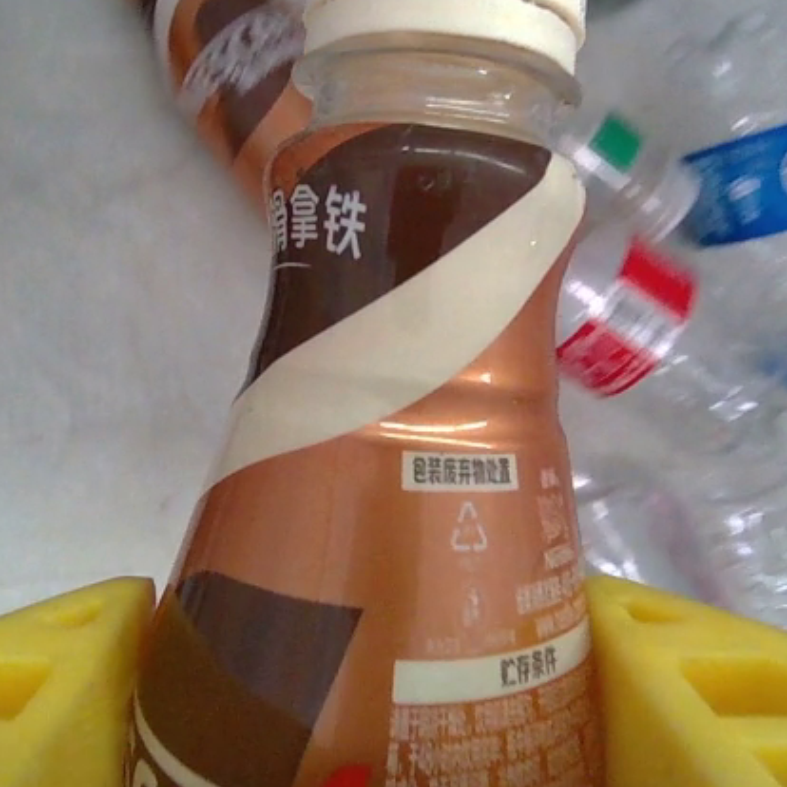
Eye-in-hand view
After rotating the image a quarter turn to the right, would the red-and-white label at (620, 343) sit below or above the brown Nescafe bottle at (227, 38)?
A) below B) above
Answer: A
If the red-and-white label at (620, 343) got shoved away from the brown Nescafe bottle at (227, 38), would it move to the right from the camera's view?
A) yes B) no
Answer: A
